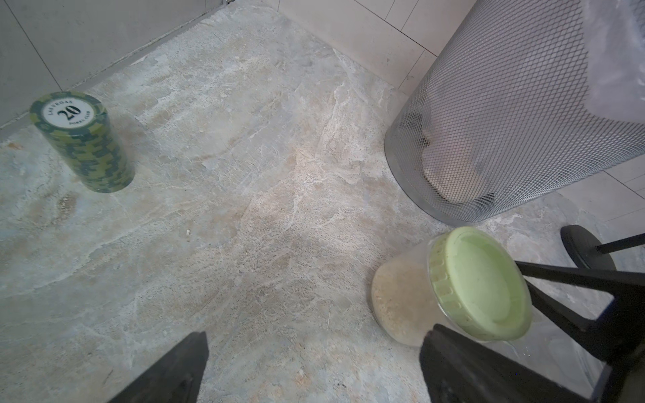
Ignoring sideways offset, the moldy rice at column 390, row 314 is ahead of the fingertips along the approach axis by 8.8 cm.
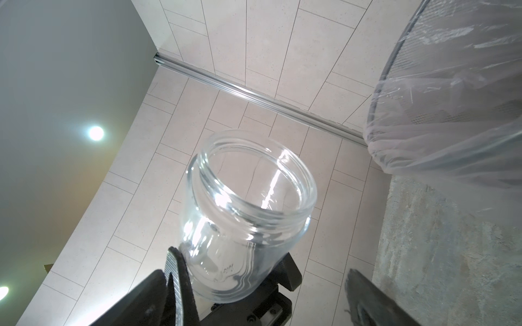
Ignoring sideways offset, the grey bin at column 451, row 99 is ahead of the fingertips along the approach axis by 19.2 cm.
